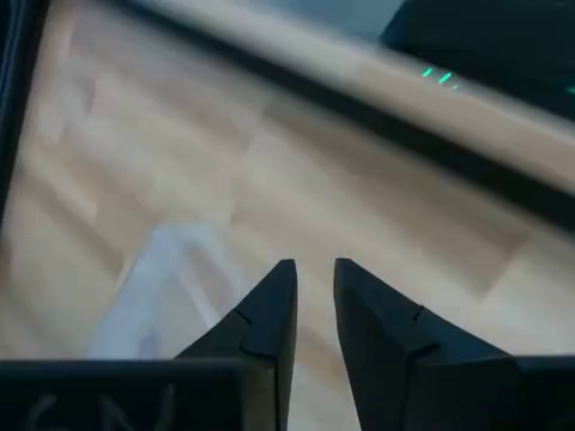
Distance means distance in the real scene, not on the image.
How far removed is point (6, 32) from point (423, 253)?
0.47m

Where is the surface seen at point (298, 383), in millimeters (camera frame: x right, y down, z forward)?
(8, 114, 264)

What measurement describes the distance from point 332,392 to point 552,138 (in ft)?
0.63

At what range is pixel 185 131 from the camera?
302 mm

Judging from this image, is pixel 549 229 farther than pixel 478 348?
Yes

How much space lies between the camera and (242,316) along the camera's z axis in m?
0.07

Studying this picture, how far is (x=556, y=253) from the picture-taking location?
186mm

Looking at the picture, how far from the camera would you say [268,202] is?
0.874ft

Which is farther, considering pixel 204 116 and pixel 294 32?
pixel 204 116

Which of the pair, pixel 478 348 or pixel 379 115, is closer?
pixel 478 348

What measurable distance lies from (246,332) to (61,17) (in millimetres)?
435

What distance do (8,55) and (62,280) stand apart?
0.24m

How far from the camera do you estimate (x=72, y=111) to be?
37.8cm

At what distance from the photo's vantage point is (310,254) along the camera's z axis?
25.2 cm

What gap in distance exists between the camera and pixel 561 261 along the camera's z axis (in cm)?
18.5

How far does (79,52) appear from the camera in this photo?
36.6 cm

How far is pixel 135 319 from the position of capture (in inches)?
13.46

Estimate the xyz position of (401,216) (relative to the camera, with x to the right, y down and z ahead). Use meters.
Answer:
(0.065, 0.000, 0.222)

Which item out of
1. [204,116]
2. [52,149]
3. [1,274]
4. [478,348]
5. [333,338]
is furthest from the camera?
[1,274]

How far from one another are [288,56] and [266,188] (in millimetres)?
86

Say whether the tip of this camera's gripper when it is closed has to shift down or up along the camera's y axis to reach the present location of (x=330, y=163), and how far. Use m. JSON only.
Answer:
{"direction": "up", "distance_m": 0.051}

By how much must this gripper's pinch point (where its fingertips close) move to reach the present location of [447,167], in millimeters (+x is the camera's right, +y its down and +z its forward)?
(75, -45, 99)

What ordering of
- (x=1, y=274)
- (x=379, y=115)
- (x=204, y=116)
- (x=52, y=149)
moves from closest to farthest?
(x=379, y=115)
(x=204, y=116)
(x=52, y=149)
(x=1, y=274)

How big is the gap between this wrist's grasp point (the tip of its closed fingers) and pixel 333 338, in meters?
0.15

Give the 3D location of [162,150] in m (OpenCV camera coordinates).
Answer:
(-0.102, -0.053, 0.317)

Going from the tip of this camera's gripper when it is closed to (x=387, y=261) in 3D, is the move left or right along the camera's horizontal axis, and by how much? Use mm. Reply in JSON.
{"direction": "right", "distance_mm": 48}

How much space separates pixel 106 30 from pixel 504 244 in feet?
1.18
